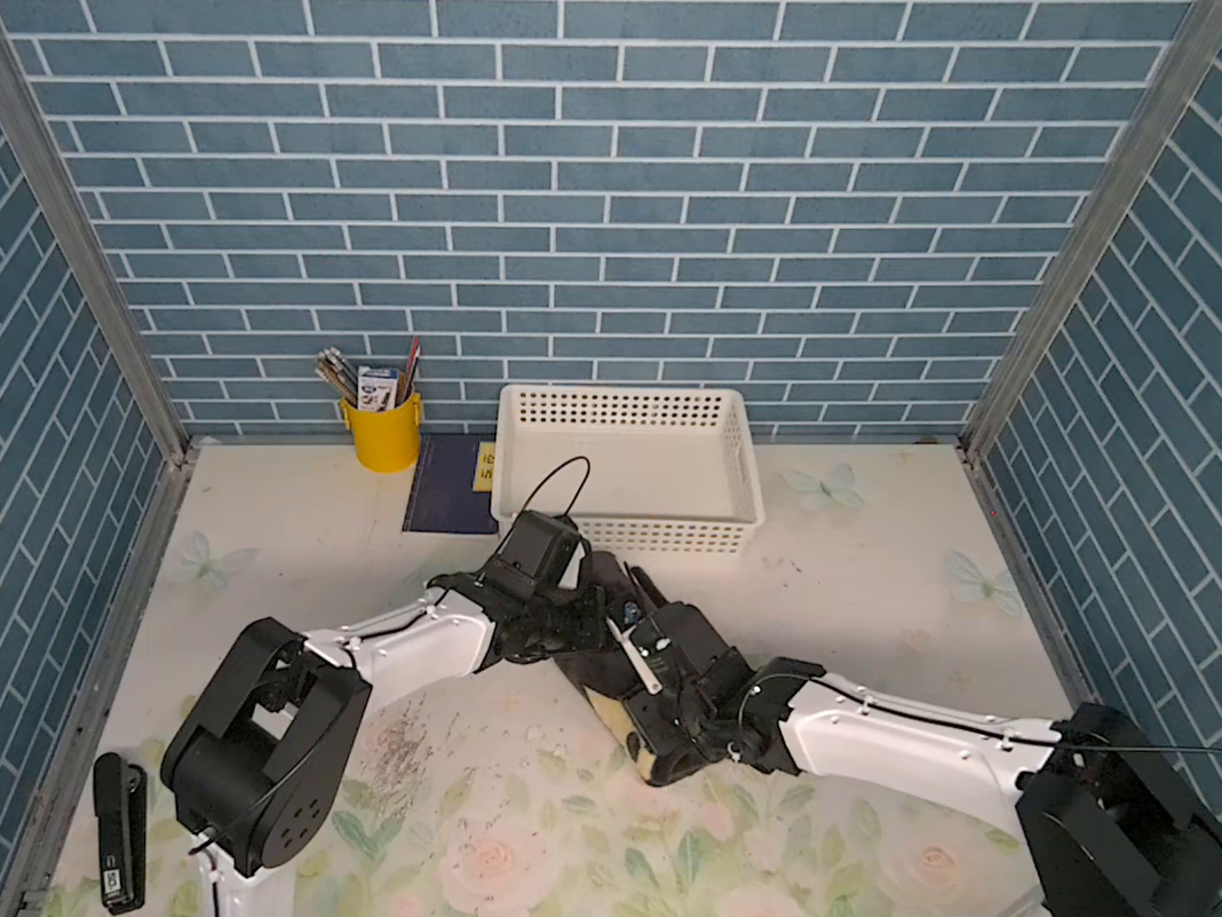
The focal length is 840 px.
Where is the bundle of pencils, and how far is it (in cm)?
(330, 364), 107.4 cm
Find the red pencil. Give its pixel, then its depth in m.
(414, 352), 1.128 m
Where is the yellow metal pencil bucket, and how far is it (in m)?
(386, 441), 1.165 m
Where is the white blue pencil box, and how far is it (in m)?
(378, 387), 1.070 m
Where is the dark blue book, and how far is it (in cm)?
(446, 460), 119.7 cm
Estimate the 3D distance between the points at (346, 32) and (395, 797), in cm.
78.2
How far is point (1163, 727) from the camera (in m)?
0.91
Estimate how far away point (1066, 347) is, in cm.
107.2
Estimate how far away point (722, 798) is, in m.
0.90
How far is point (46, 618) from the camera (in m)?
0.95
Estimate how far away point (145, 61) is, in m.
0.86
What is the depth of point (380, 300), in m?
1.08
